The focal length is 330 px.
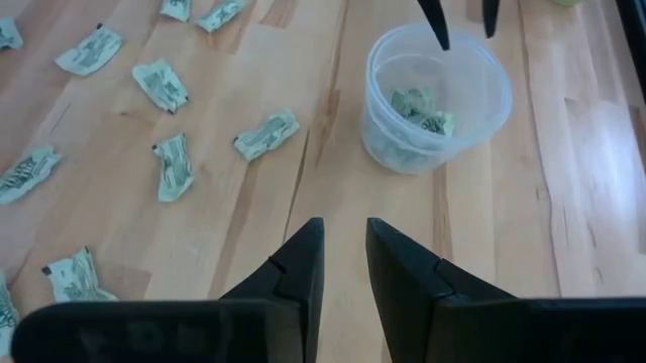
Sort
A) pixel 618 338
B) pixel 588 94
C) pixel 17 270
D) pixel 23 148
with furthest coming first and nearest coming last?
pixel 588 94
pixel 23 148
pixel 17 270
pixel 618 338

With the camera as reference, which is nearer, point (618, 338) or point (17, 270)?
point (618, 338)

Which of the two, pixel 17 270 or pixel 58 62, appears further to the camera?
pixel 58 62

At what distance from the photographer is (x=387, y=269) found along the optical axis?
0.086m

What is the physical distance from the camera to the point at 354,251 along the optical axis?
0.260m

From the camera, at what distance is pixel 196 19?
1.105ft

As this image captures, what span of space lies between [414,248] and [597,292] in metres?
0.287

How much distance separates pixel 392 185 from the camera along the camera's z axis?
0.286 metres

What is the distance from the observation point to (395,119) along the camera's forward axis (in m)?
0.211

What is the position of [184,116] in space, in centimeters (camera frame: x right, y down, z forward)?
(-12.1, -5.6, 29.0)

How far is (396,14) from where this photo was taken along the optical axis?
14.70 inches

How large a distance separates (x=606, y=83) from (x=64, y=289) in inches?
21.64

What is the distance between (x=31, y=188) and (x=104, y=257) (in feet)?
0.266

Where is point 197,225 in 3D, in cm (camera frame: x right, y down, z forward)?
(-9.6, 3.5, 25.4)

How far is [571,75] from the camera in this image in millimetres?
366

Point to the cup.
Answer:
(437,96)

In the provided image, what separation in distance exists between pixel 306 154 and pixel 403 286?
0.724 feet

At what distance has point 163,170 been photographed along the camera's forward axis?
26.3 cm
